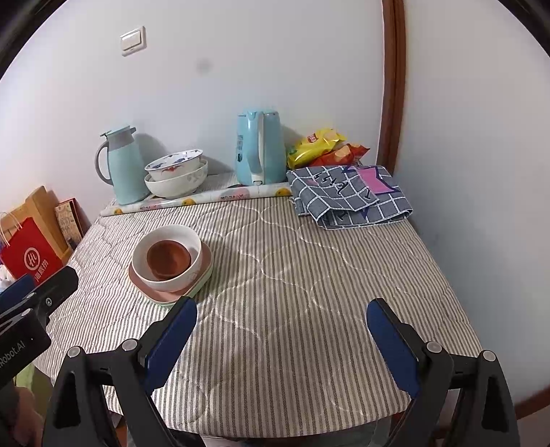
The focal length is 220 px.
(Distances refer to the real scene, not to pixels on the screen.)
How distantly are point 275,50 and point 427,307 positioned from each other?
2.401 ft

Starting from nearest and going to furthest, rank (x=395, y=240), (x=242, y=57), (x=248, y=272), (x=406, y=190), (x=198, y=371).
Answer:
(x=198, y=371), (x=248, y=272), (x=395, y=240), (x=242, y=57), (x=406, y=190)

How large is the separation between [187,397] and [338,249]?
14.07 inches

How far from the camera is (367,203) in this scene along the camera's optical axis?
0.477 metres

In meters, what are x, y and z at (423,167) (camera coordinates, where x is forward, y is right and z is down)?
(0.530, 0.427, -0.170)

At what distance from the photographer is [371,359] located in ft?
0.779

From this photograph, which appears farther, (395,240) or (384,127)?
(384,127)

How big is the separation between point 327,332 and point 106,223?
0.659 meters

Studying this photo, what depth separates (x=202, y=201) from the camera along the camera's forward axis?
0.555m

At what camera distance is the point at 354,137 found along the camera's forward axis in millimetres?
689

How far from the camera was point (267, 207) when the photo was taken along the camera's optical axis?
536mm

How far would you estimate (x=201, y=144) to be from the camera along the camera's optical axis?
66.4 centimetres

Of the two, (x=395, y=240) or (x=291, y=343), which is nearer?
(x=291, y=343)

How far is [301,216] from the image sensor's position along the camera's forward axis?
0.498m

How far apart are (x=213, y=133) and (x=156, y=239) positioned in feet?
1.416

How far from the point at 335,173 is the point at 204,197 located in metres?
0.335

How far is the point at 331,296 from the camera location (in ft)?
1.071

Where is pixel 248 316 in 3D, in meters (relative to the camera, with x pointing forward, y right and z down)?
(0.307, -0.040, 0.136)

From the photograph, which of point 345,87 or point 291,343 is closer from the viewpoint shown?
point 291,343

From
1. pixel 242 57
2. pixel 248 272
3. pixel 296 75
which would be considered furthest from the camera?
pixel 296 75

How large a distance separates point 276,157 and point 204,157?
0.880 ft

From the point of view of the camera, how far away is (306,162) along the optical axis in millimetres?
618

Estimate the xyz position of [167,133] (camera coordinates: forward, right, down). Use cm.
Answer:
(62.6, -35.1, -29.6)
